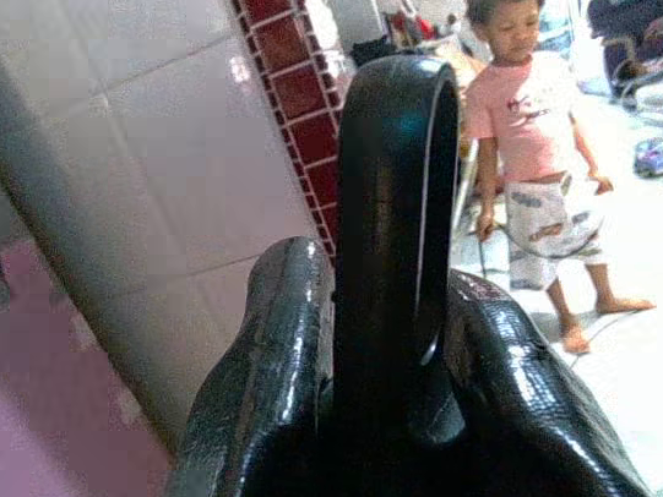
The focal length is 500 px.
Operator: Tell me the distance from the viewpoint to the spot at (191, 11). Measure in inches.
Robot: About 19.5 inches.
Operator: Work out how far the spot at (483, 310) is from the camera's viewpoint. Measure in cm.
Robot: About 7.2 centimetres.
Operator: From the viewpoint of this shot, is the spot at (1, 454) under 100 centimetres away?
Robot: Yes.
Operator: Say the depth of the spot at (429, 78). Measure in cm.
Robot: About 6.6 centimetres.
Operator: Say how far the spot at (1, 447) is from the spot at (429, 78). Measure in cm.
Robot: About 52.4 centimetres.
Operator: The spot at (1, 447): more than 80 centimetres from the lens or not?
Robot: No.
